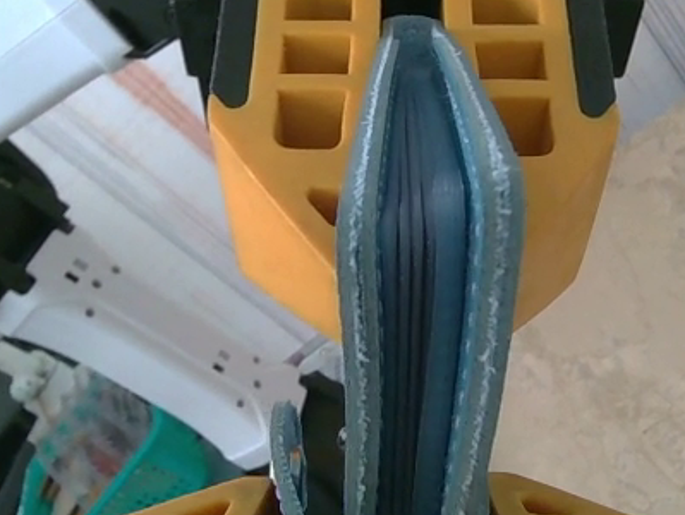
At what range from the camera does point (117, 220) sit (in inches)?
30.09

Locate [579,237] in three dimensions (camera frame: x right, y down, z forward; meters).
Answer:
(0.037, -0.003, 0.103)

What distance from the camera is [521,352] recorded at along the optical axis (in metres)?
0.564

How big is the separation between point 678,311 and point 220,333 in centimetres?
32.1

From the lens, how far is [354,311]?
0.060 m

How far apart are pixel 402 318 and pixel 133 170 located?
71.4cm

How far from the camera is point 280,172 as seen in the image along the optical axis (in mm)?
95

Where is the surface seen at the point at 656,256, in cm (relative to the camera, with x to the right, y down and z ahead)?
(24.6, -0.1, 51.8)

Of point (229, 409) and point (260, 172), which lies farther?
point (229, 409)

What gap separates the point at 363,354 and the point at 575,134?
0.053 metres

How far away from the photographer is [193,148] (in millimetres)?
717

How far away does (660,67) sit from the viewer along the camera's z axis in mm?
659

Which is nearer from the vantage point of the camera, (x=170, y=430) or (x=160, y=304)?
(x=160, y=304)

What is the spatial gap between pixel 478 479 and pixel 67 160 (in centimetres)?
73.2

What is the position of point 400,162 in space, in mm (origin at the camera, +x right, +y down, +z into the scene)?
(6, -9, 65)

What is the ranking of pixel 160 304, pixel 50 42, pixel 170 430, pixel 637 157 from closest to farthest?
pixel 50 42
pixel 160 304
pixel 637 157
pixel 170 430

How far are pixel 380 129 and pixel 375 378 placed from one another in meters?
0.025

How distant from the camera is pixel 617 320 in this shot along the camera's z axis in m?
0.507

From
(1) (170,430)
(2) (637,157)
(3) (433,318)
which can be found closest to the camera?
(3) (433,318)

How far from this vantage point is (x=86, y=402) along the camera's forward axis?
0.928m

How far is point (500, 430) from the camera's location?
0.525m

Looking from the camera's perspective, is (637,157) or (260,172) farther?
(637,157)

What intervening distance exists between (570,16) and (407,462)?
0.075m
